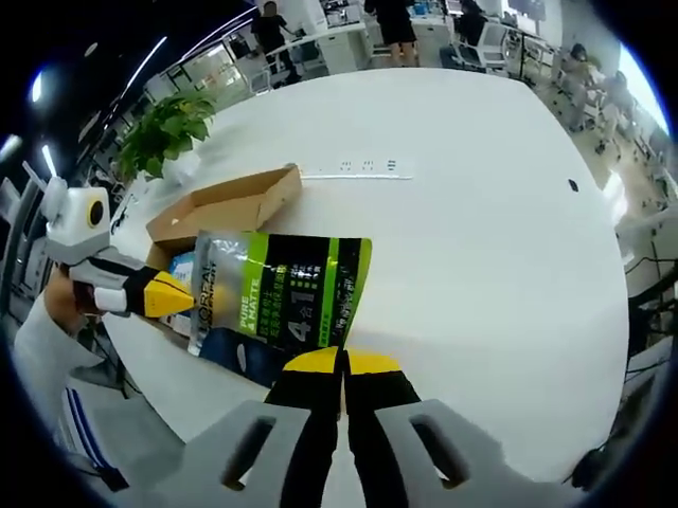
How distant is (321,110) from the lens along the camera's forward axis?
1.762 feet

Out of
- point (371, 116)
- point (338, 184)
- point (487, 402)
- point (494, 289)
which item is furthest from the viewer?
point (371, 116)

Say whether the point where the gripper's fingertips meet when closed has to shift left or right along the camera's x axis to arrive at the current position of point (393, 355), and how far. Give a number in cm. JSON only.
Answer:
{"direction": "right", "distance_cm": 4.9}

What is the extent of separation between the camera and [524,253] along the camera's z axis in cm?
22.9

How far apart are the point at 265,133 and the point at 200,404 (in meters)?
0.674

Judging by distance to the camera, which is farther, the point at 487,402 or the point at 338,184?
the point at 338,184

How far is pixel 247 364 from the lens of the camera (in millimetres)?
146

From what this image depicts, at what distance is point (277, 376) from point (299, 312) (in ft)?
0.175

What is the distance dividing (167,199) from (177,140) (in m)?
0.249

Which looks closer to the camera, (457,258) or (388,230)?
(457,258)

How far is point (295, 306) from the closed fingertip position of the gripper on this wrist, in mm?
46

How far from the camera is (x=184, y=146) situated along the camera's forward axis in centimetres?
49.4

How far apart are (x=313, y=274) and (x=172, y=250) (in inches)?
15.33

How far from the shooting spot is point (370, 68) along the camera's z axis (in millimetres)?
2367

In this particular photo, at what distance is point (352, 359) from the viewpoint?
94 millimetres

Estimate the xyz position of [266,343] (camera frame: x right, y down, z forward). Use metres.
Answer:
(-0.053, 0.066, 0.143)

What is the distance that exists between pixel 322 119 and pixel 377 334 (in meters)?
0.519

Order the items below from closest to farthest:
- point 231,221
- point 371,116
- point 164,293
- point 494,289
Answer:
1. point 164,293
2. point 494,289
3. point 231,221
4. point 371,116

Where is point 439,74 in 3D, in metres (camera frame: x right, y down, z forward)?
(0.329, -0.586, 0.517)

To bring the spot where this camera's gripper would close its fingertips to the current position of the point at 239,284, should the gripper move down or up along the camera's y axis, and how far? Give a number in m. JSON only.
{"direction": "up", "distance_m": 0.030}

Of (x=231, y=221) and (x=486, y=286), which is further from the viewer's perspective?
(x=231, y=221)

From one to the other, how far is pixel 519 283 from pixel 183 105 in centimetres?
86.5

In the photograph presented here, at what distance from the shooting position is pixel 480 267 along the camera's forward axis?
0.244m

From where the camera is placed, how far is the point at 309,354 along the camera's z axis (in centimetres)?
10.0

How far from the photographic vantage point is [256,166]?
48.2 cm

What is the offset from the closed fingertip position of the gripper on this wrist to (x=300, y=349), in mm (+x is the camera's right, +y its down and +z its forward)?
(-38, 10, 8)

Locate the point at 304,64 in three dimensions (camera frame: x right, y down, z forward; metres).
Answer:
(-0.689, -3.583, 3.143)
